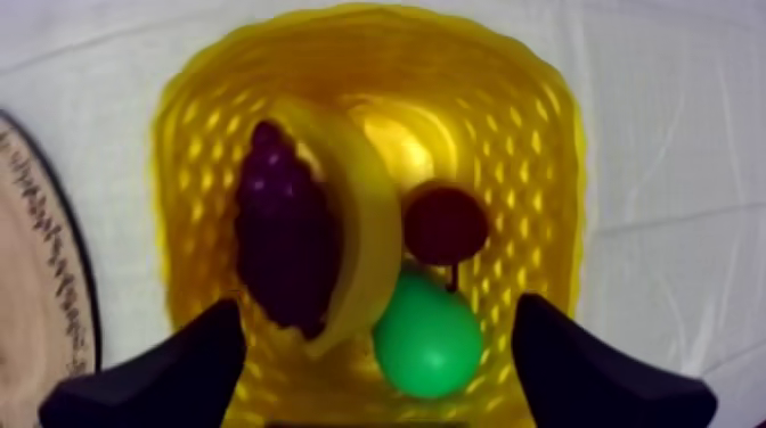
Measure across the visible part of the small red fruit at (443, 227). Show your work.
Real size ~ 4.5 cm
Opposite edges: (421, 262), (466, 193)
Size in the image = sqrt((466 - 421)**2 + (262 - 193)**2) = 82 px
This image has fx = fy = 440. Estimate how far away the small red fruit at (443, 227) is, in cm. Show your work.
Distance from the camera = focal length * real size / size in the image = 440 * 4.5 / 82 = 24.1 cm
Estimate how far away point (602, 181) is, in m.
0.287
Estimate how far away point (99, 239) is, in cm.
24.5
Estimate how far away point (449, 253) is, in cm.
24.2
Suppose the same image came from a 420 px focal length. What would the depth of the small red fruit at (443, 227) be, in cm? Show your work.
Distance from the camera = focal length * real size / size in the image = 420 * 4.5 / 82 = 23.0 cm
